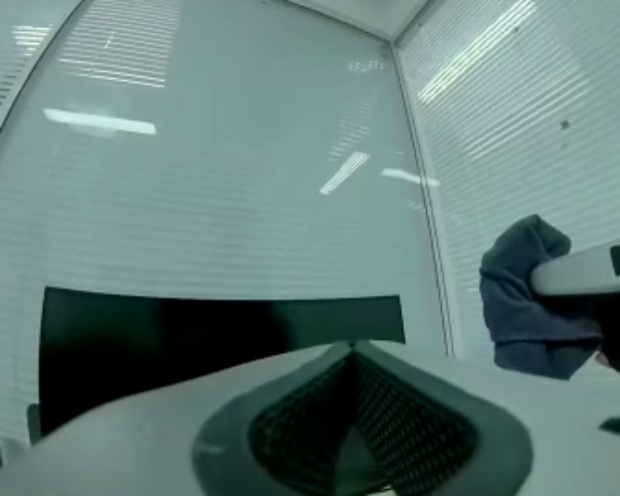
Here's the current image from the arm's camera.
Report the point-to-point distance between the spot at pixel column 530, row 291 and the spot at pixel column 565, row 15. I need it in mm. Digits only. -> 906
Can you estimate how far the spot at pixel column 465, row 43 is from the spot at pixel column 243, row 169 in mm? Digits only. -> 924
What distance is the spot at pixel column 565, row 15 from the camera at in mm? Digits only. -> 420
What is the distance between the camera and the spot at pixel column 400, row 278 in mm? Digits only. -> 841
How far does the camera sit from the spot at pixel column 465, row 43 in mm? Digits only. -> 762
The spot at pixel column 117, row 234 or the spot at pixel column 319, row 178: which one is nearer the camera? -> spot at pixel column 117, row 234
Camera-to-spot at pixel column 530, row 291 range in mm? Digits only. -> 164
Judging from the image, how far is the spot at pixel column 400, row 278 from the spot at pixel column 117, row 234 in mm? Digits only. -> 770
